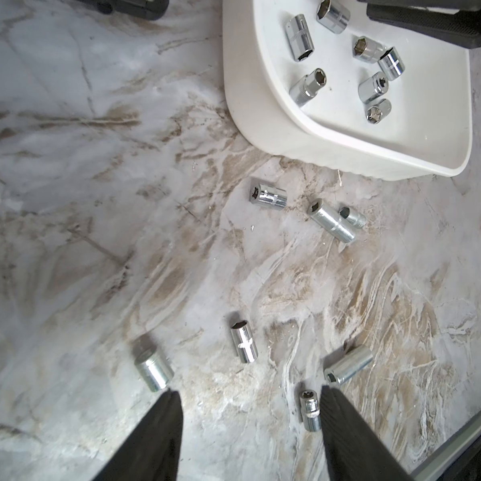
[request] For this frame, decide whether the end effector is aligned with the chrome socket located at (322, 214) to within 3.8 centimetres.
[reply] No
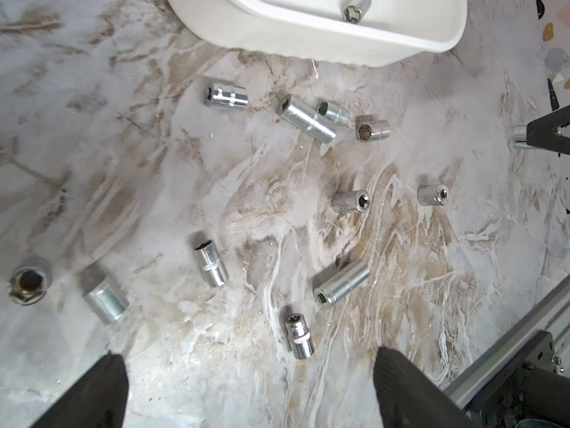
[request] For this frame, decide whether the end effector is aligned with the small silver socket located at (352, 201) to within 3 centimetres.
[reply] No
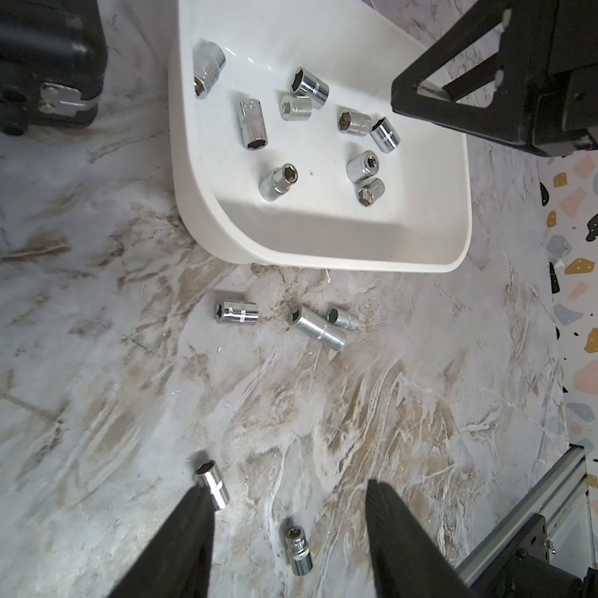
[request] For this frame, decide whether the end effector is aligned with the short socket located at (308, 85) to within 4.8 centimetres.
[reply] No
